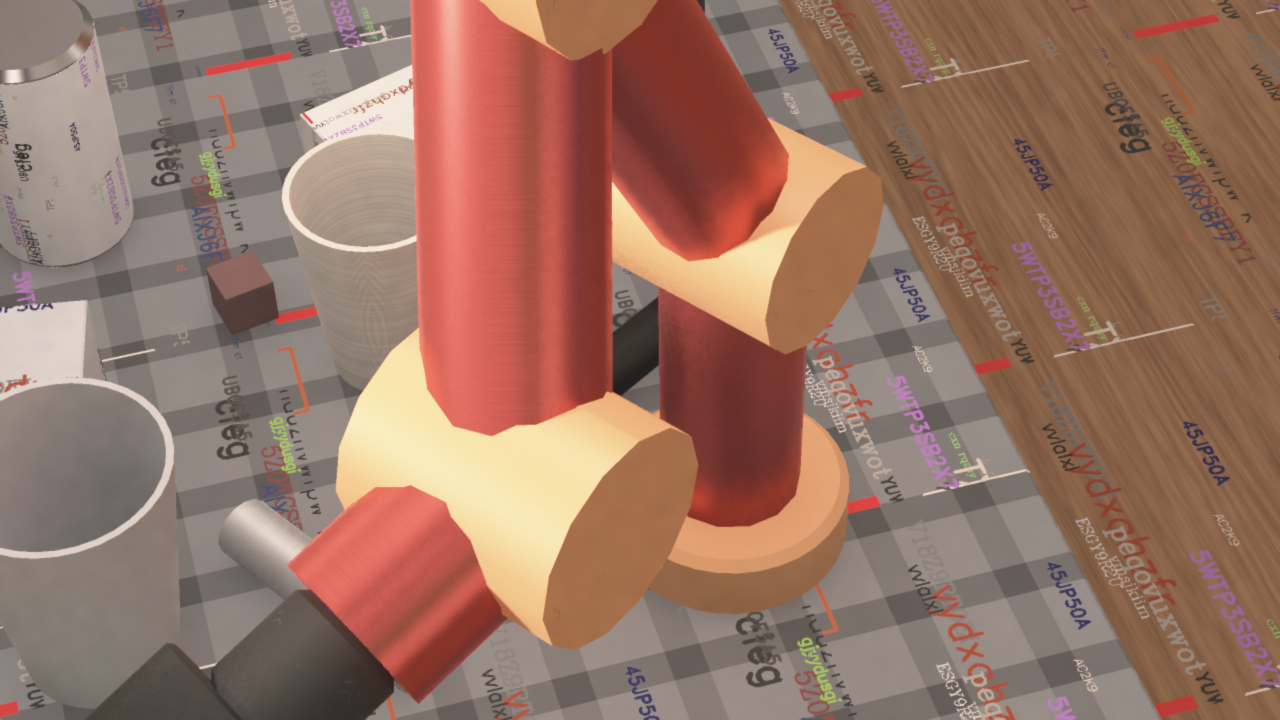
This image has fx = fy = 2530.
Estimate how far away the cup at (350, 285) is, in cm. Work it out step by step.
Real size ~ 11.5 cm
Edge pixels: (347, 134), (353, 386)
Size in pixels = sqrt((353 - 347)**2 + (386 - 134)**2) = 252 px
Depth = focal length * real size / size in pixels = 2530 * 11.5 / 252 = 115.5 cm
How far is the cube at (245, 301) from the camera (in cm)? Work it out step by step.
Real size ~ 3.3 cm
Edge pixels: (230, 259), (255, 326)
Size in pixels = sqrt((255 - 230)**2 + (326 - 259)**2) = 72 px
Depth = focal length * real size / size in pixels = 2530 * 3.3 / 72 = 116.0 cm
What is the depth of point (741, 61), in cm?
130.3
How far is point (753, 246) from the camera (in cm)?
91.0
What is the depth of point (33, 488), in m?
1.023
